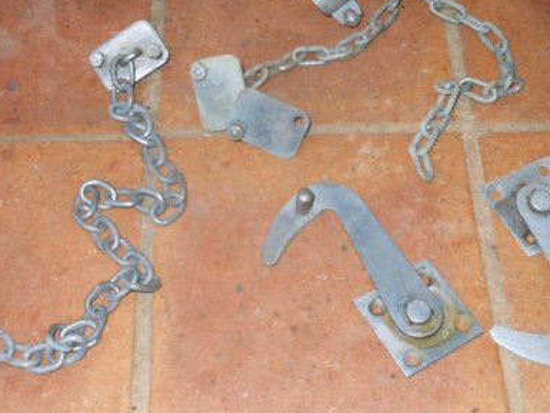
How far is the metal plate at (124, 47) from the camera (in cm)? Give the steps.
Edge pixels: (98, 76), (161, 37)
Physical size ≈ 5.2 cm
Apparent size = √((161 - 98)² + (76 - 37)²) = 74 px
Focal length ≈ 920 px
Depth = focal length × physical size / apparent size = 920 × 5.2 / 74 = 64.6 cm
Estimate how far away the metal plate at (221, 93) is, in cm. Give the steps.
Edge pixels: (218, 55), (218, 132)
Physical size ≈ 5.2 cm
Apparent size = 132 - 55 = 77 px
Depth = focal length × physical size / apparent size = 920 × 5.2 / 77 = 62.1 cm
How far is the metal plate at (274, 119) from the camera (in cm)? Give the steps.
Edge pixels: (234, 104), (307, 135)
Physical size ≈ 5.6 cm
Apparent size = √((307 - 234)² + (135 - 104)²) = 79 px
Depth = focal length × physical size / apparent size = 920 × 5.6 / 79 = 65.2 cm
